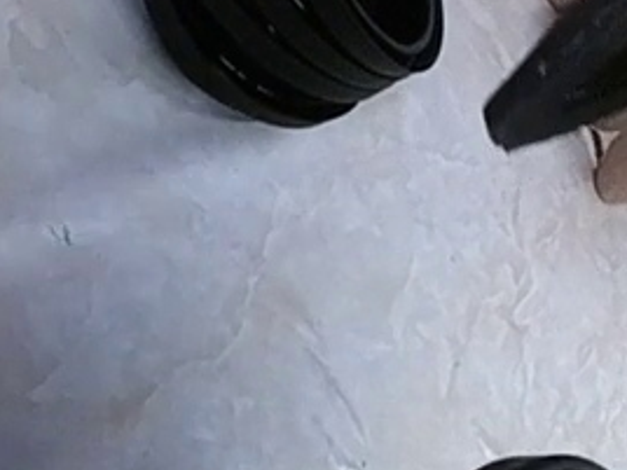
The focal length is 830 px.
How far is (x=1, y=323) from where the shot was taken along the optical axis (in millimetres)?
192

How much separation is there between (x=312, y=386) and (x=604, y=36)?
141mm

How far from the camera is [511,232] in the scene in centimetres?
33.4

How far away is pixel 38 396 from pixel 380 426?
4.44 inches

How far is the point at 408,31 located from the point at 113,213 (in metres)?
0.11

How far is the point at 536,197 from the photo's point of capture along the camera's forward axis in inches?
13.90

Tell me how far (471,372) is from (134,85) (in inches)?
6.10

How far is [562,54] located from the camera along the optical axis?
0.15 meters

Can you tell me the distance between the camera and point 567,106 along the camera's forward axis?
0.16 metres

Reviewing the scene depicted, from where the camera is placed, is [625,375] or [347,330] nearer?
[347,330]

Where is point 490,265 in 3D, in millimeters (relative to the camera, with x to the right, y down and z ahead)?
(69, 11, 318)

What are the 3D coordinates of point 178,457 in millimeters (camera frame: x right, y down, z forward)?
(-35, 59, 212)

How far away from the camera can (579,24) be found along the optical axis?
0.15 m

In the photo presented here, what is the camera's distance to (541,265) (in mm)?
342

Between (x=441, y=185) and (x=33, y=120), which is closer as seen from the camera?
(x=33, y=120)

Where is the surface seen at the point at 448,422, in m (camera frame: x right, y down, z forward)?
(0.047, 0.064, 0.279)

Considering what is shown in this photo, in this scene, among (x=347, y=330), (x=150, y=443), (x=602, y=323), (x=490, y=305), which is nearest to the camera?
(x=150, y=443)

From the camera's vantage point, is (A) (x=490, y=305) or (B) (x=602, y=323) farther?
(B) (x=602, y=323)

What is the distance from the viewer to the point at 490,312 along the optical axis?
0.31m

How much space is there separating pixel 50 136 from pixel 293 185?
0.08 m

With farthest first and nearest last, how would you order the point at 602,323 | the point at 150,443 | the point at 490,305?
the point at 602,323 → the point at 490,305 → the point at 150,443

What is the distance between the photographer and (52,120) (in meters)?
0.22

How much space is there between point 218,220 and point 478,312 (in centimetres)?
11.4
